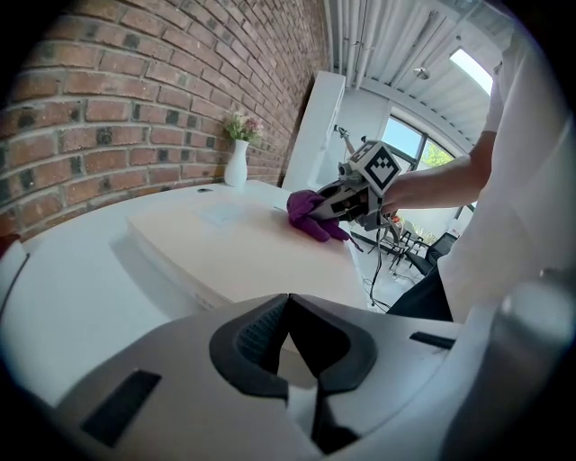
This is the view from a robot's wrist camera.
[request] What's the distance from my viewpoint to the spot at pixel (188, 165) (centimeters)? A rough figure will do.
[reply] About 41 centimeters
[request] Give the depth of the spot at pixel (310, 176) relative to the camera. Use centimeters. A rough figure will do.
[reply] About 133 centimeters
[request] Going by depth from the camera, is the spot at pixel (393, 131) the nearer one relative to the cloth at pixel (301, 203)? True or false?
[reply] False
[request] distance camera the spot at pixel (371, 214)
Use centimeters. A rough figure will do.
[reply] About 24 centimeters
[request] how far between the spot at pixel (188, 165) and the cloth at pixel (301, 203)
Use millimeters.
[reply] About 471 millimeters
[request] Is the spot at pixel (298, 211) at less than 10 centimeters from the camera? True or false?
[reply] False
